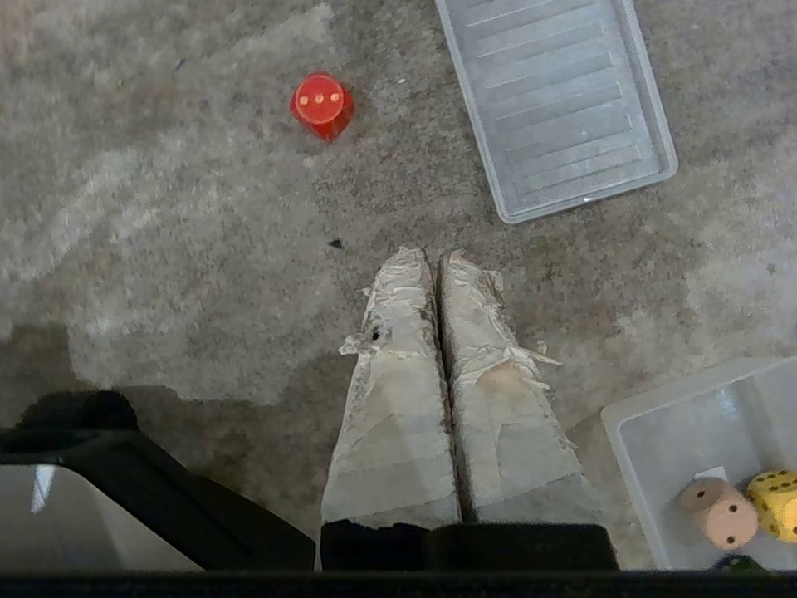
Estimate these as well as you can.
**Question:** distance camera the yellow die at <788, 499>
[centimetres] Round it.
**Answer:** Roughly 48 cm from the viewpoint.

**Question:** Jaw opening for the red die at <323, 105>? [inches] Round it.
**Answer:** Probably around 2 in.

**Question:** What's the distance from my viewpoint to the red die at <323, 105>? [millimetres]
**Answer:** Somewhere near 504 mm.

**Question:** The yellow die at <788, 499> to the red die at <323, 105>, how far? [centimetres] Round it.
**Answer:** About 57 cm, straight-line.

